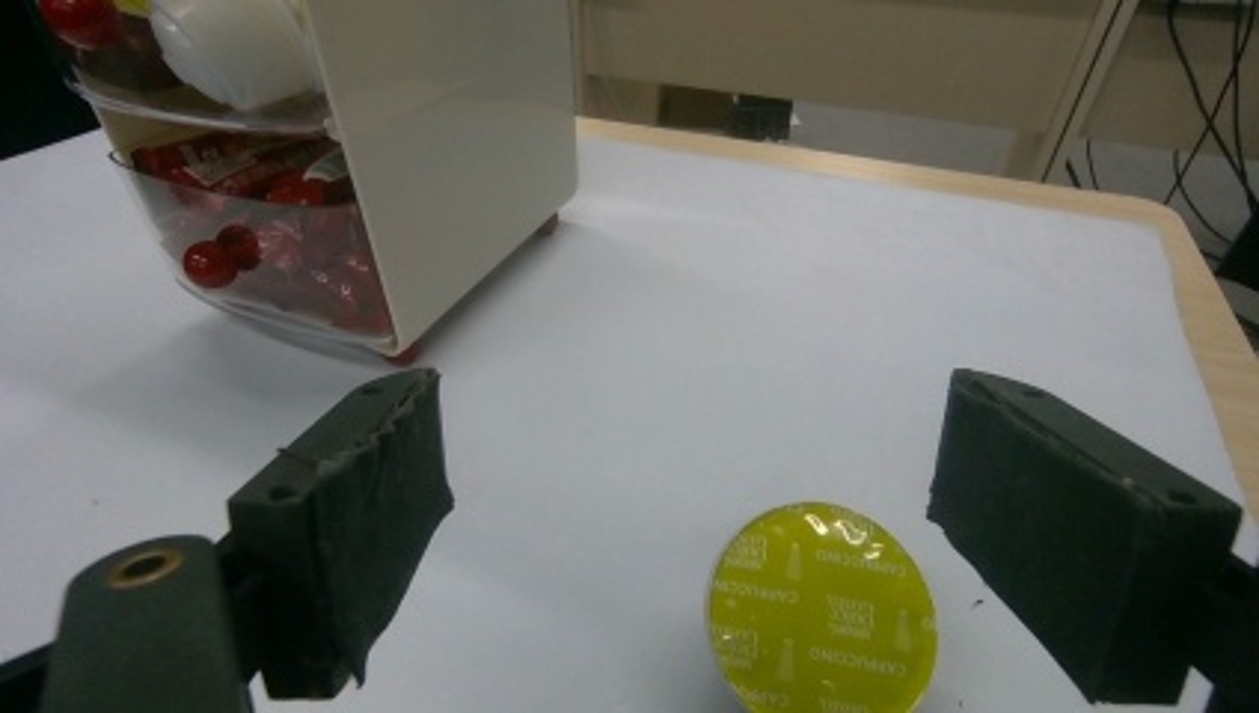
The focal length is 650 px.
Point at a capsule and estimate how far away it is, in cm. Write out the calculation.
Location: (823, 610)
Edges: (705, 607), (933, 607)
Apparent size = 933 - 705 = 228 px
Actual size: about 5.3 cm
Depth = focal length * actual size / apparent size = 650 * 5.3 / 228 = 15.1 cm
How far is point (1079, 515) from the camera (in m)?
0.071
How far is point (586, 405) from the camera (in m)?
0.255
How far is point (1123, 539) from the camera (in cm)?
6.5
